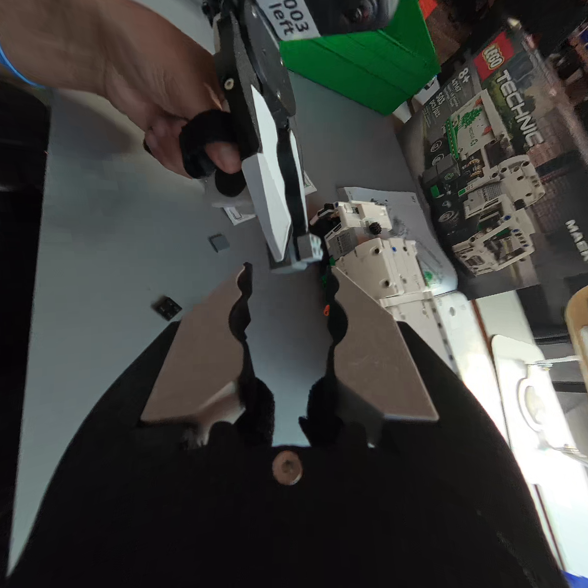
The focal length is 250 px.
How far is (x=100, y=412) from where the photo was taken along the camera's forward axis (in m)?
0.063

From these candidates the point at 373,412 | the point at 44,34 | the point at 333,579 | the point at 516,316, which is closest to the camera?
the point at 333,579

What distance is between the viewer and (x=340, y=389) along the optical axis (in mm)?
69

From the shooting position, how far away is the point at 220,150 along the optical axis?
15.3cm

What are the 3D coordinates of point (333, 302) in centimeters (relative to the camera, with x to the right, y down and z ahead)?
(1.6, 0.3, 10.3)

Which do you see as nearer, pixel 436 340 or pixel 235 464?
pixel 235 464

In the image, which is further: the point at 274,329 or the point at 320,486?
the point at 274,329

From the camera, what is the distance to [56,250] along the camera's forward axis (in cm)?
20.2

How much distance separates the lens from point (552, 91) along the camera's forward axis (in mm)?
322

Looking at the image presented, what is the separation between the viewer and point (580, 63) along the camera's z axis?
3297 millimetres

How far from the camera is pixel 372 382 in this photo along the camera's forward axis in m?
0.071

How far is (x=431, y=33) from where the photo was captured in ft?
8.545

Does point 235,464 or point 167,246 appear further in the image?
point 167,246

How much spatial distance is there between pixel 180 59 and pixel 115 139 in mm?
141

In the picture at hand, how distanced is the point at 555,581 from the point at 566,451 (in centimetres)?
57.4

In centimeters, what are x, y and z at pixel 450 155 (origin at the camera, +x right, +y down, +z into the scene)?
(26.3, -23.4, 42.5)

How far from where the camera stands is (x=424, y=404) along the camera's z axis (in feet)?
0.215

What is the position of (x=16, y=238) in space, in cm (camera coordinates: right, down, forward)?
(-21.7, -4.3, 19.4)

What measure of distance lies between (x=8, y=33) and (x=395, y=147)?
1.684 feet

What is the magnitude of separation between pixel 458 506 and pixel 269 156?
0.552ft

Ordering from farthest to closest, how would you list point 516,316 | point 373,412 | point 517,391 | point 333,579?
point 516,316 → point 517,391 → point 373,412 → point 333,579

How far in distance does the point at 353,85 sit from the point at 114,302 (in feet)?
1.638
